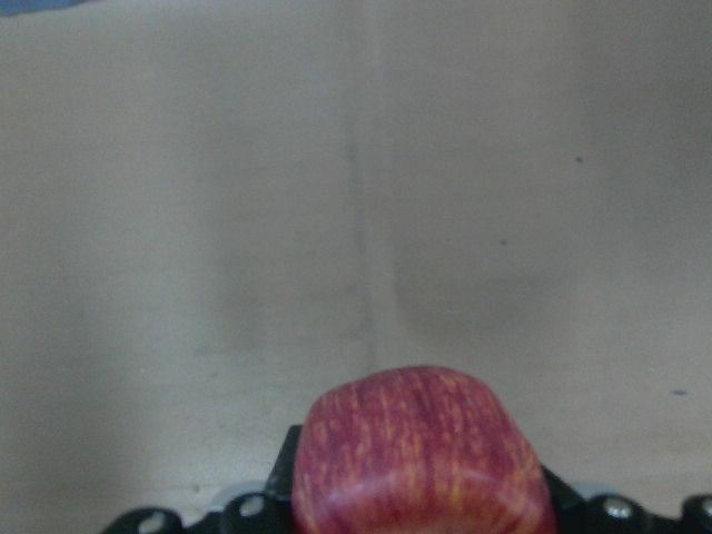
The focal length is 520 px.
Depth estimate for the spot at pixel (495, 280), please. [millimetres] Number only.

251

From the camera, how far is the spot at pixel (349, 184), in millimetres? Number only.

252

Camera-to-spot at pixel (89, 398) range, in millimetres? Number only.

263

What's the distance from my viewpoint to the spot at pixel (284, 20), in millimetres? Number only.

249

